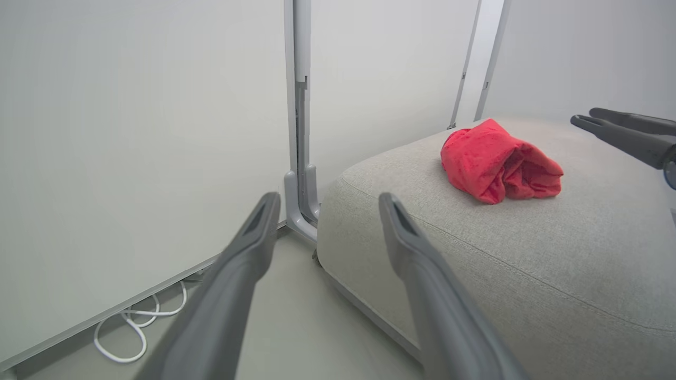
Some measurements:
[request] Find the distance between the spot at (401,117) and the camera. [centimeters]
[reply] 109.9
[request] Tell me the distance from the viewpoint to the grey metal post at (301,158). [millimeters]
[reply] 781
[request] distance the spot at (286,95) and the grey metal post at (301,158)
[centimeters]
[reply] 19.2
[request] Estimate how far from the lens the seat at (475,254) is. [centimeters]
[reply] 34.3
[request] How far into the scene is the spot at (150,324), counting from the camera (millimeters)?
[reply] 574
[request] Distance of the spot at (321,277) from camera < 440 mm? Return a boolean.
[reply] False
